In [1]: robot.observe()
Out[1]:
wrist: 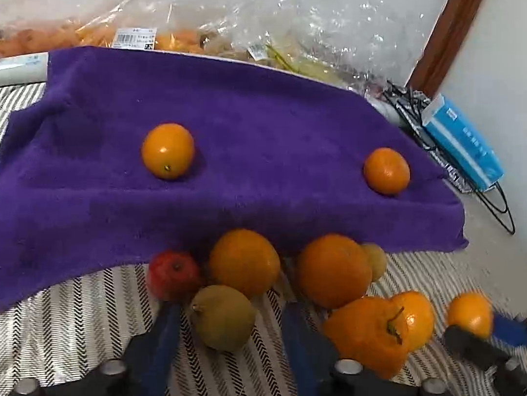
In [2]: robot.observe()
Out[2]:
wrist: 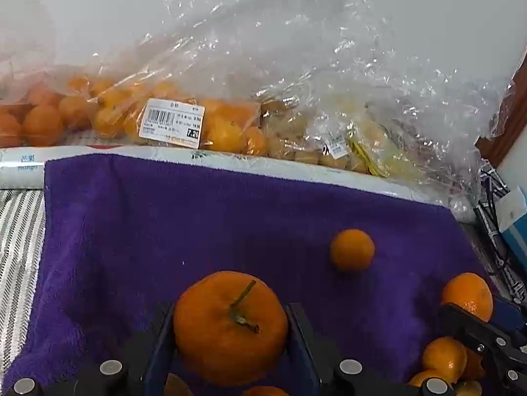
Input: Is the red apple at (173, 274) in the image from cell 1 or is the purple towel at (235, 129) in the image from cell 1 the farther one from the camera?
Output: The purple towel lies farther out.
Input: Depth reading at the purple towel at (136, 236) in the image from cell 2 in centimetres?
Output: That's 16.9 cm.
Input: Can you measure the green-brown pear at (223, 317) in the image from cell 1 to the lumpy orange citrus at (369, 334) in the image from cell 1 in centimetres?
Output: They're about 6.1 cm apart.
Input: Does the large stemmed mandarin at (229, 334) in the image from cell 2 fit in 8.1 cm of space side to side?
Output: yes
